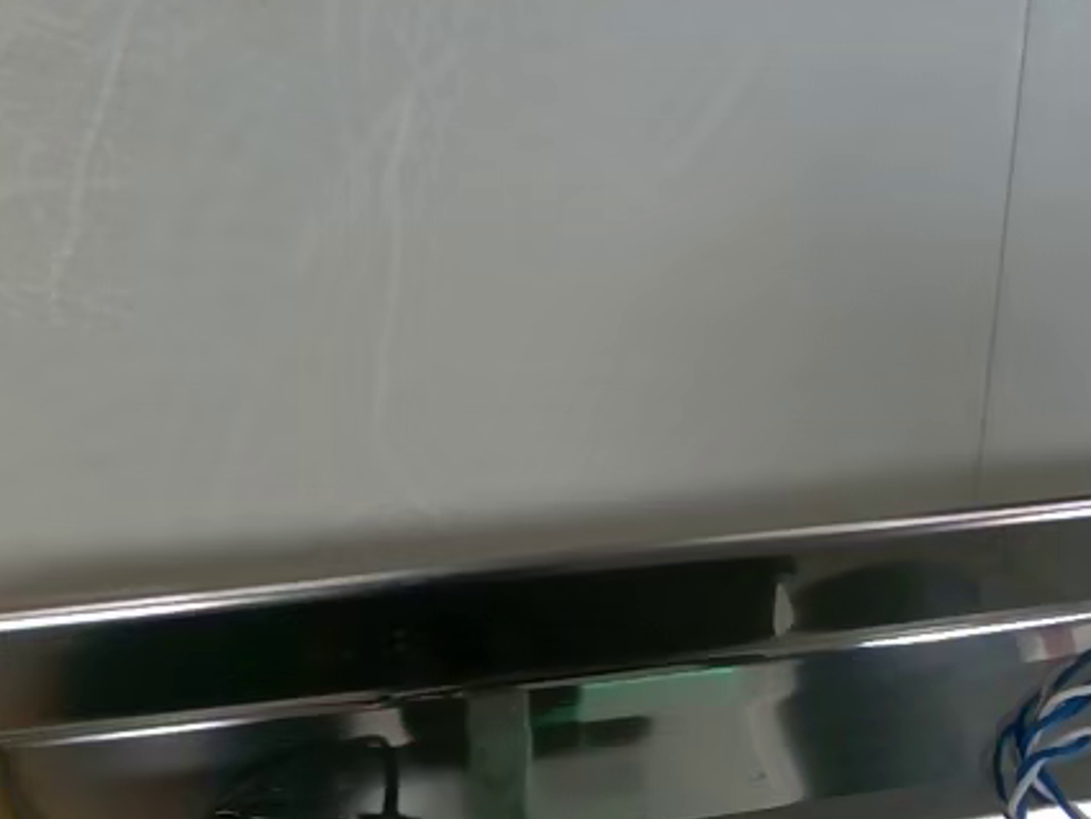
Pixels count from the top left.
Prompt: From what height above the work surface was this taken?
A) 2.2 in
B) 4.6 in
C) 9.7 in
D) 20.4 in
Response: B

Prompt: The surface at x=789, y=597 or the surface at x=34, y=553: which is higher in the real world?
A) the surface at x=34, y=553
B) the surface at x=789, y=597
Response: B

